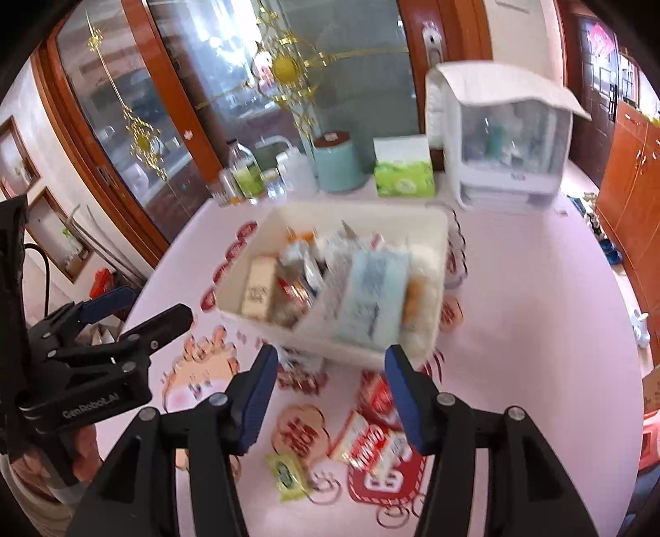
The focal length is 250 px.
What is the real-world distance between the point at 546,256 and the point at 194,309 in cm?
70.3

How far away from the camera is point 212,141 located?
2.027ft

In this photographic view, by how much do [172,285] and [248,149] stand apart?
40.3 centimetres

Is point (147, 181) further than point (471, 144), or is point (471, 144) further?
point (147, 181)

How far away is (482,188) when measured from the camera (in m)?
0.392

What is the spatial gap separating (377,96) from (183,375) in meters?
0.717

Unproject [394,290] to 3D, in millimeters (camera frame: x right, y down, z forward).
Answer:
(79, 8, 307)

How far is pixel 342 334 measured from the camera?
29.0 cm

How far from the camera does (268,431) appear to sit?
0.294 metres

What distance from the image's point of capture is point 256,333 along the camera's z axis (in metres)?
0.359

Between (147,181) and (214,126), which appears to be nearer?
(214,126)

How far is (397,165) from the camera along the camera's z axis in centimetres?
48.7

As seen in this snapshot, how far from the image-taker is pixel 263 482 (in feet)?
0.812

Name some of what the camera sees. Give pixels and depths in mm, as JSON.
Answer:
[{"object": "red-and-white packet", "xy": [371, 448], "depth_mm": 251}, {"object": "small green packet", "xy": [289, 475], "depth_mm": 238}]

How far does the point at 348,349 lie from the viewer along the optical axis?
25.3 centimetres

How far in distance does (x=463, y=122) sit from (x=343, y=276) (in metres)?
0.327

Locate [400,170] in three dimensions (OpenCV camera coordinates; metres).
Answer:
(0.147, -0.240, 0.481)

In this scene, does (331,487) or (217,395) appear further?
(331,487)
